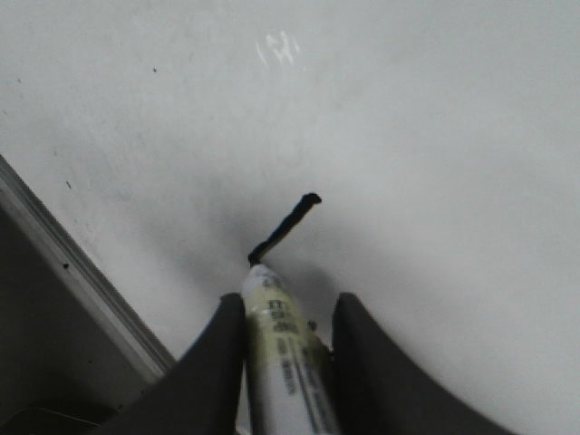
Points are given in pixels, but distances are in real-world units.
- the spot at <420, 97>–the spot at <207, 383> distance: 10.5 cm
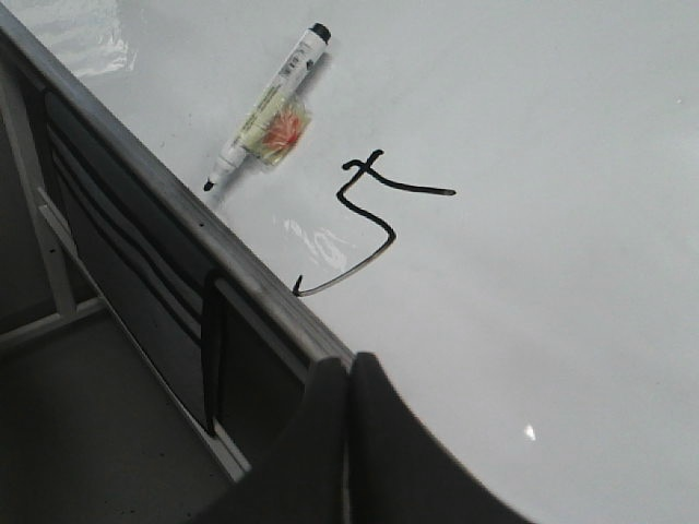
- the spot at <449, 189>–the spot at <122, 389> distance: 109.7 cm
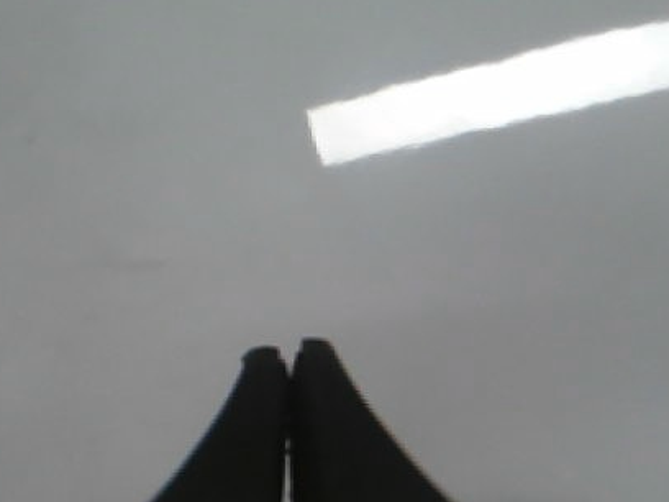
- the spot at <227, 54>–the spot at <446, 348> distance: 14.0 cm
